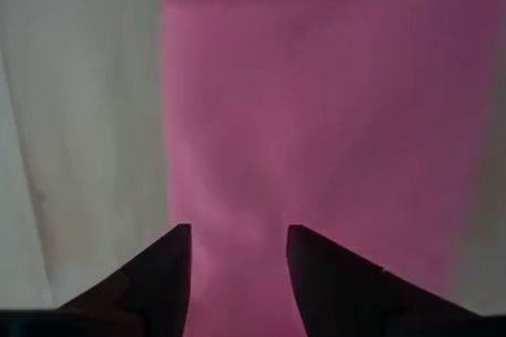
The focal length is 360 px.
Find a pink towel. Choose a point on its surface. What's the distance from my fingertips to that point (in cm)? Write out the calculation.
Where the fingertips would meet: pixel (247, 246), depth ≈ 11.0 cm
Pink towel: pixel (328, 71), depth ≈ 13.1 cm
Forward = object depth - fingertip depth = 13.1 - 11.0 = 2.1 cm
Right of the fingertips ≈ 3.2 cm
Down from the fingertips ≈ -5.9 cm
Distance = √(forward² + right² + down²) = √(2.1² + 3.2² + (-5.9)²) = 7.0 cm
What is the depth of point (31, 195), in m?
0.198
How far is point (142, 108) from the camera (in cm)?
16.3
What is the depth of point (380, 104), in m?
0.128
